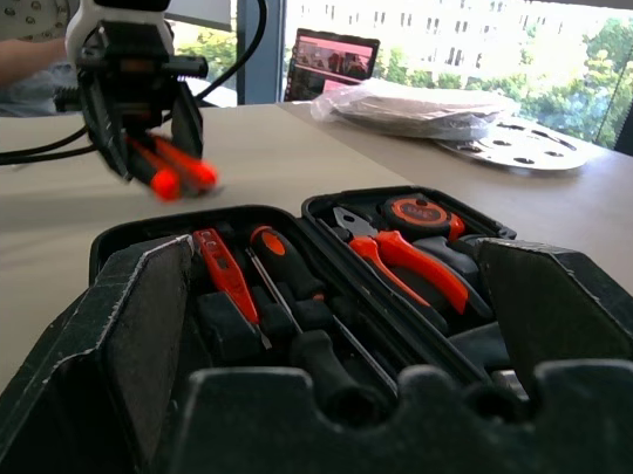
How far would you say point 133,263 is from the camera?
0.073 m

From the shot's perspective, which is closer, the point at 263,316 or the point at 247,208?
the point at 263,316

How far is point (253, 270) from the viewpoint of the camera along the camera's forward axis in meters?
0.293

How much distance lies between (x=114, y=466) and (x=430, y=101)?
0.636 m

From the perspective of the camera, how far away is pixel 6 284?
29.0cm

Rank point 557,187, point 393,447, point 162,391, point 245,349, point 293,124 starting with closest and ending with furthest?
point 393,447
point 162,391
point 245,349
point 557,187
point 293,124

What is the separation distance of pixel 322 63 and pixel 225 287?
2.869 ft

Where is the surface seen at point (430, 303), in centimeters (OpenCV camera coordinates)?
(6.5, 3.8, 26.7)

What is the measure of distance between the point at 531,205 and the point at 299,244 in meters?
0.269

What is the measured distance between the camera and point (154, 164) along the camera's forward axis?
27.8cm

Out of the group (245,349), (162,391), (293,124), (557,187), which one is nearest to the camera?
(162,391)

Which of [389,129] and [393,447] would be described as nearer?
[393,447]

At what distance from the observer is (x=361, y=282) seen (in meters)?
0.275

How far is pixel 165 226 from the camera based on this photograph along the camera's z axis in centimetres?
31.3

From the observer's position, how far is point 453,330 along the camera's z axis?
0.256 m

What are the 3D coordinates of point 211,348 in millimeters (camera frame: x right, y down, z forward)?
(-54, 58, 238)

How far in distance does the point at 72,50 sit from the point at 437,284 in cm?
26.3

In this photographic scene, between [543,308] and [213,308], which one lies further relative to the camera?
[213,308]

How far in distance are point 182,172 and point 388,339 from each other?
0.158 m

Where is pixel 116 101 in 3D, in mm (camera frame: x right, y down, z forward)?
(-122, -83, 280)

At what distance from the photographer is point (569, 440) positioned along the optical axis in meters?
0.046

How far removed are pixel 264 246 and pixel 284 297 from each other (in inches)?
1.97

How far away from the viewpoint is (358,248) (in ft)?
1.012
